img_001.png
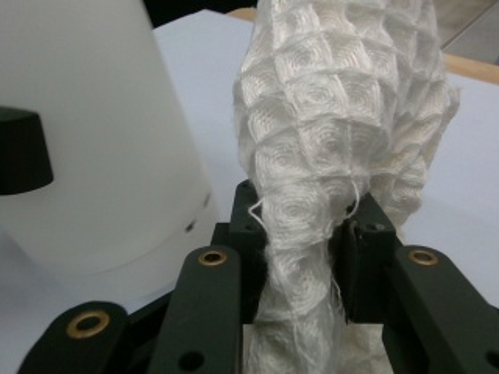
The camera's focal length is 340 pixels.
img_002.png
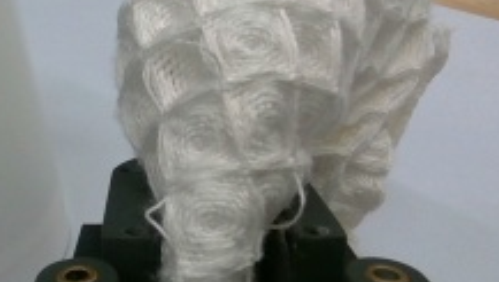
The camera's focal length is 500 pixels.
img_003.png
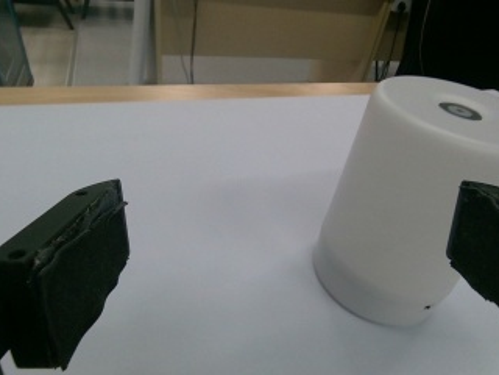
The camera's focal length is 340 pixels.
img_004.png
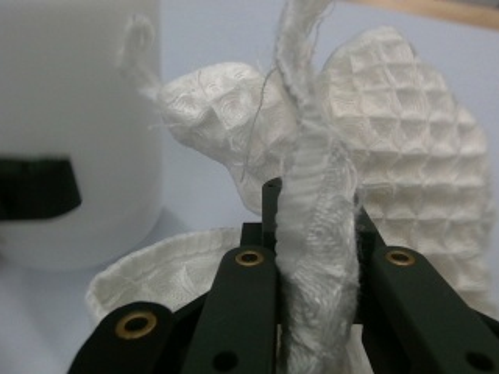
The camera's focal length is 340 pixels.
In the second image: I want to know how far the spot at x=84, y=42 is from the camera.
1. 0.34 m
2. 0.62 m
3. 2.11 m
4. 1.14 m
1
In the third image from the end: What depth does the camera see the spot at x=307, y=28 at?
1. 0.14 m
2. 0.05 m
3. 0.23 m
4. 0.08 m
4
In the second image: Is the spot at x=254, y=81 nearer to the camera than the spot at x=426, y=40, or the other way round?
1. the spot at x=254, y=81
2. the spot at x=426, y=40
1
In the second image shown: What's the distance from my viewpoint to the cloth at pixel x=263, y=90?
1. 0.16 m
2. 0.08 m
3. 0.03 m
2
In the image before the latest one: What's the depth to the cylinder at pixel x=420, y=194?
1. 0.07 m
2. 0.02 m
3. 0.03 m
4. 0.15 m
4
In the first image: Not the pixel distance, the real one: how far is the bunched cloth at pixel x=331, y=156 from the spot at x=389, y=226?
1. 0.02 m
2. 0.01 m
1
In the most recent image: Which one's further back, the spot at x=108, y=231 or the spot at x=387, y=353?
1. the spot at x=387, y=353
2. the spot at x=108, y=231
2
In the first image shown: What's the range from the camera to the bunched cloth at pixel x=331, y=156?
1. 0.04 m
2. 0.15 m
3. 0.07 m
3
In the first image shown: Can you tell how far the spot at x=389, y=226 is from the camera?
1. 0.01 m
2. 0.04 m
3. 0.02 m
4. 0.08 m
4
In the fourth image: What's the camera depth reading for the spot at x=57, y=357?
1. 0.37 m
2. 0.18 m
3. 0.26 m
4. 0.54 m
2
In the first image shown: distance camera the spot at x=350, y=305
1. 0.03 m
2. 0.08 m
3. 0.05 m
2
